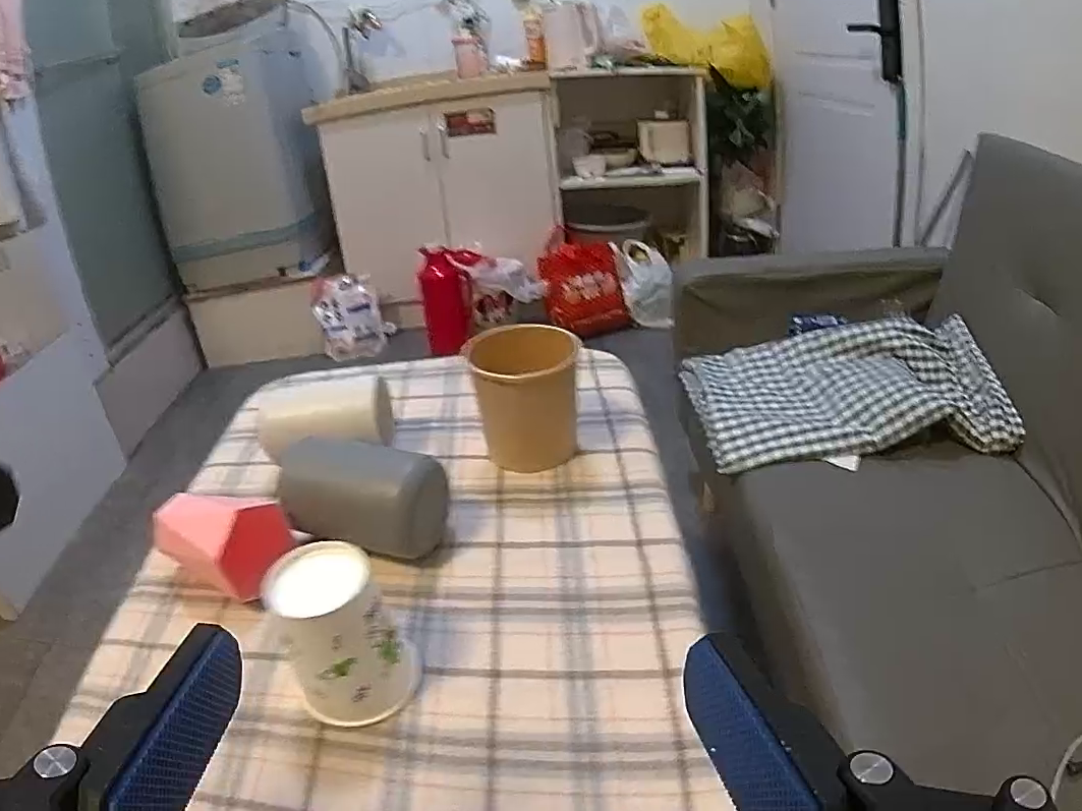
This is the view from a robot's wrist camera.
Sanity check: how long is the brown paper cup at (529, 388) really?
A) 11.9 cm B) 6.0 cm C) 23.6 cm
A
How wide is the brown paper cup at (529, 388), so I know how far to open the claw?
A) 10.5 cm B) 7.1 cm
B
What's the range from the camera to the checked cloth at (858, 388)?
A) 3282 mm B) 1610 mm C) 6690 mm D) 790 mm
D
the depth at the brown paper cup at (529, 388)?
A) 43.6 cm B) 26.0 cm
A
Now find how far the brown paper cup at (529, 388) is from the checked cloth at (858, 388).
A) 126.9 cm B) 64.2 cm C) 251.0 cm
B
